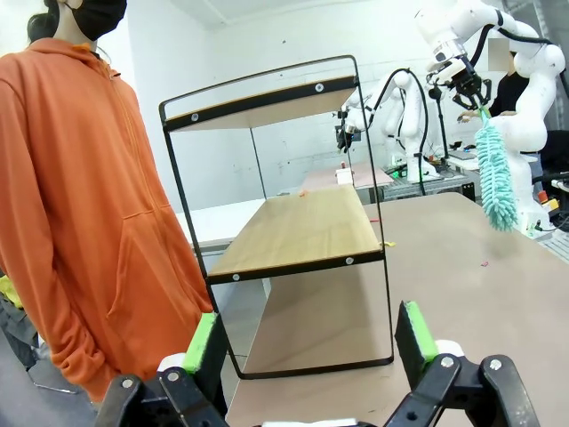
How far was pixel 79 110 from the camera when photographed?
427 mm

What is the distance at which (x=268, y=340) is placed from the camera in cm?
47.8

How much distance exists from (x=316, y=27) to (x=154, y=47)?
1.965 m

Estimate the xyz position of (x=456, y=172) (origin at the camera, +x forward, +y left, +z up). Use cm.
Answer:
(198.5, -118.1, 32.0)

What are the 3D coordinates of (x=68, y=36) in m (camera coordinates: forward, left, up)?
(0.432, 0.406, 0.342)

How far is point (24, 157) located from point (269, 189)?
3418 mm

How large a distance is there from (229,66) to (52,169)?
3477mm

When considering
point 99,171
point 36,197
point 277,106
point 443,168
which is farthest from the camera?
point 443,168

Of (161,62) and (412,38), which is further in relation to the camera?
(412,38)

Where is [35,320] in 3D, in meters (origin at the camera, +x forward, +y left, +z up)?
(0.364, 0.379, -0.155)

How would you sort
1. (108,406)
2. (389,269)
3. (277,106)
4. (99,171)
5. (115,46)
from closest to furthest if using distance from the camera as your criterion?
1. (108,406)
2. (277,106)
3. (99,171)
4. (389,269)
5. (115,46)

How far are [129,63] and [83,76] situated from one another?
5.070 feet

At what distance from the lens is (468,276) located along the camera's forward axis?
1.702 ft

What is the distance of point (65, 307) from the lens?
0.397m

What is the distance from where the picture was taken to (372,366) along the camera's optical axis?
373mm

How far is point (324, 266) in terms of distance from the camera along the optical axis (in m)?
0.340

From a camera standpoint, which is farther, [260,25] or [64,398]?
[260,25]

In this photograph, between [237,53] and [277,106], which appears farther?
[237,53]

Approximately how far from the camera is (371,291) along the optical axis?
1.829ft

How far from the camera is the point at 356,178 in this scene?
6.926 ft

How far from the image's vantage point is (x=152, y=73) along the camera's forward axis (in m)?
2.082

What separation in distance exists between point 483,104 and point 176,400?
2.923ft

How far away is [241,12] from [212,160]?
1778 millimetres
